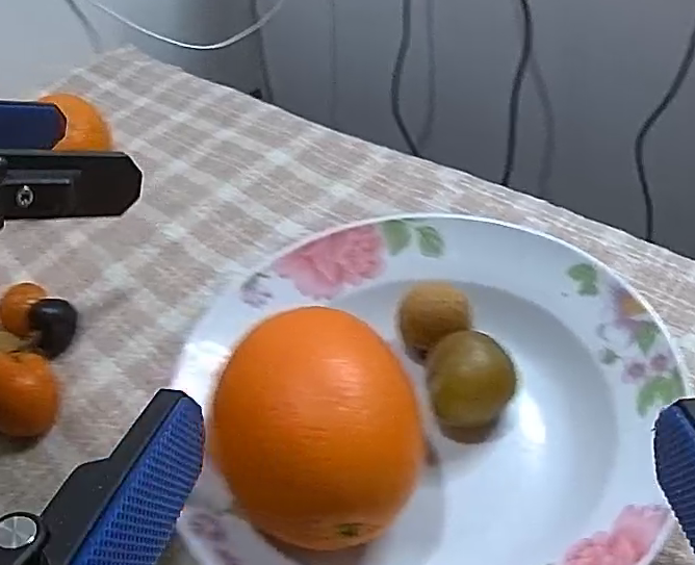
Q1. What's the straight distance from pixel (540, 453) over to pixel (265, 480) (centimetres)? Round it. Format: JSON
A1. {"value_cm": 10}

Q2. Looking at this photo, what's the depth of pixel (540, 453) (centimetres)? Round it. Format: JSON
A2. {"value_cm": 21}

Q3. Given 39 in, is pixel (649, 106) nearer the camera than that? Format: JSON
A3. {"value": true}

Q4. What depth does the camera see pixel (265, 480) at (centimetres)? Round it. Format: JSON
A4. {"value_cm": 17}

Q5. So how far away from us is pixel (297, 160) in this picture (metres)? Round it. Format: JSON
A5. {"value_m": 0.36}

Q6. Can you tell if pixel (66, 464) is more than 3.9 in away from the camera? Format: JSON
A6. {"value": true}

